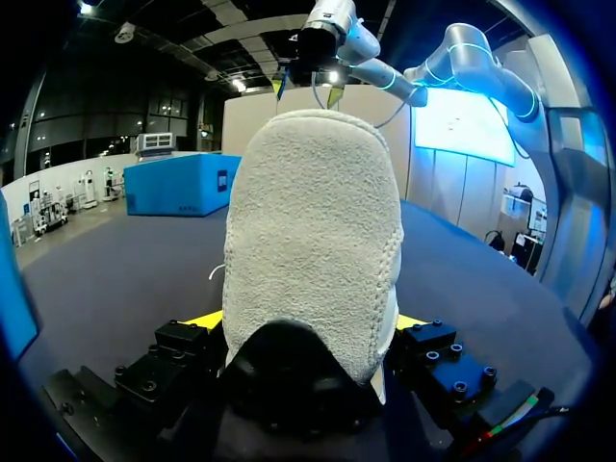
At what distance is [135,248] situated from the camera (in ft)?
0.767

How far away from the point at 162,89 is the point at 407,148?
6438mm

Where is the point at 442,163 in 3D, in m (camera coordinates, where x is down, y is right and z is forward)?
(-0.824, 1.541, 1.824)

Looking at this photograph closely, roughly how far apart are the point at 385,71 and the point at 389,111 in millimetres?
1702

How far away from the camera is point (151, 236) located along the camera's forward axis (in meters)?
0.288

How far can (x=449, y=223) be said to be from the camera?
1.537ft

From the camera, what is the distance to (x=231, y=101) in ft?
7.359

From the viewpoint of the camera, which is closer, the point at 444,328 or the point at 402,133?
the point at 444,328

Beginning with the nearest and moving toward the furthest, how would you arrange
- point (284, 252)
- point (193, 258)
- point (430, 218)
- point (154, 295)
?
point (284, 252) < point (154, 295) < point (193, 258) < point (430, 218)

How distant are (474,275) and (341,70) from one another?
396 mm

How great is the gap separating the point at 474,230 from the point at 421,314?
278.7 cm

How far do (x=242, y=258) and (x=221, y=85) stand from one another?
7.323 m

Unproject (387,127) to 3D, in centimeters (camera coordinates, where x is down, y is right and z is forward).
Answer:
(-116.6, 87.3, 184.3)

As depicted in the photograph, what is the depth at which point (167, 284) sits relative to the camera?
6.65 inches

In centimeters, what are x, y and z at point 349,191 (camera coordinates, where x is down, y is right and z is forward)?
(-1.3, 1.2, 5.6)

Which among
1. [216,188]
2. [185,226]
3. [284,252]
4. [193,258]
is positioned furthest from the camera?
[216,188]

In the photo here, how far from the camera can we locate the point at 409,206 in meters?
0.660

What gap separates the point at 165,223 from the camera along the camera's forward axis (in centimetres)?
35.8

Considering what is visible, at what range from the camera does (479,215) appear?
1.904 meters

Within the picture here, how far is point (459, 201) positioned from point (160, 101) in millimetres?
7178

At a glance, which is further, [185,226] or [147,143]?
[147,143]

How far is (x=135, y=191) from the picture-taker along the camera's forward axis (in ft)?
1.308
